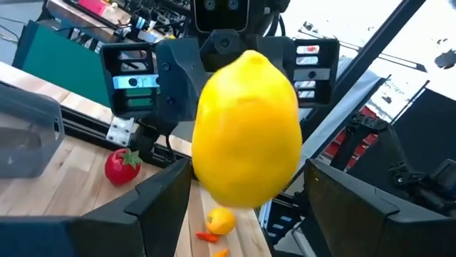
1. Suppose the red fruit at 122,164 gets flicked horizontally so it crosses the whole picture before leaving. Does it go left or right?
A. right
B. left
A
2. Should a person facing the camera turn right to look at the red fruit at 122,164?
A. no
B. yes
B
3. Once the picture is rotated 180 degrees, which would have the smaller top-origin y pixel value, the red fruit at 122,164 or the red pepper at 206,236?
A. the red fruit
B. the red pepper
B
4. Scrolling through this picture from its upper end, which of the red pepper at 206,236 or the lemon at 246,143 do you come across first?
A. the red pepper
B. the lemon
B
